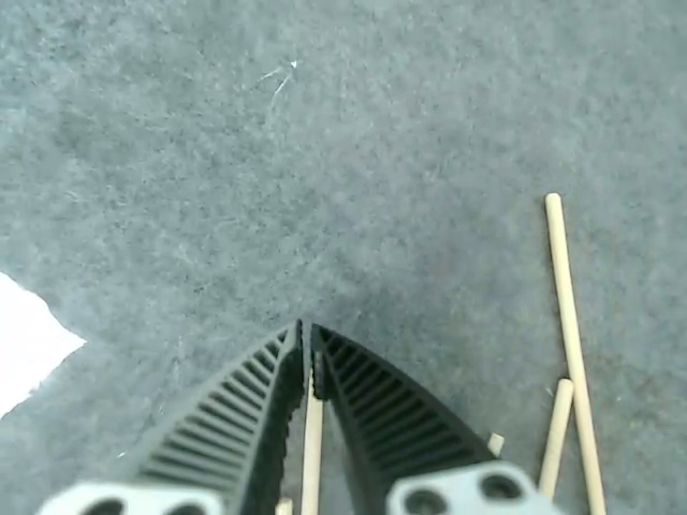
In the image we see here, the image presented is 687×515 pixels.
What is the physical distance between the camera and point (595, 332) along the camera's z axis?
0.662 ft

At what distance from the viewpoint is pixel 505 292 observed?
7.54 inches

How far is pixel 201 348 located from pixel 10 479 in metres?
0.07

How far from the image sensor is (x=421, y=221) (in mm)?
183

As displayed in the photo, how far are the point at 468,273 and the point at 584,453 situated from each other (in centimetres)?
8.7

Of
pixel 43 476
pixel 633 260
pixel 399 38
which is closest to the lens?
pixel 43 476

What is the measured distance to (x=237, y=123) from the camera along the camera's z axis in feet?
0.55

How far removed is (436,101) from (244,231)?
0.09 metres

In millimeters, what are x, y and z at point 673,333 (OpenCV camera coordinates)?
(145, 33, 212)

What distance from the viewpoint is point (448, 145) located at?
0.19 metres

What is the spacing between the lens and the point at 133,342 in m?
0.16

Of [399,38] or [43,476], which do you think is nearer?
[43,476]

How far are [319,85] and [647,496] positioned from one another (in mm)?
217

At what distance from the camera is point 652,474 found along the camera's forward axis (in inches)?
8.14

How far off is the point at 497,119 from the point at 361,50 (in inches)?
2.38

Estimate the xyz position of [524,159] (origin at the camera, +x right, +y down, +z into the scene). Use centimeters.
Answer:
(7.4, -4.0, 19.6)

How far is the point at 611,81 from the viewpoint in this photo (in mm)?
209

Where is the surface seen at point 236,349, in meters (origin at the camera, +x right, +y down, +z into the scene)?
(-0.036, 0.031, 0.164)

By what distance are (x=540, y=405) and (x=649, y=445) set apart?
58 millimetres

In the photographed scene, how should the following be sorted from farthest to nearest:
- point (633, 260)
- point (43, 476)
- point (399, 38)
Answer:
point (633, 260)
point (399, 38)
point (43, 476)

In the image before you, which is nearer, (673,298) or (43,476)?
(43,476)

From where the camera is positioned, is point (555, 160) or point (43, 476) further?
point (555, 160)

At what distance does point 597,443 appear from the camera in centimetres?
19.9
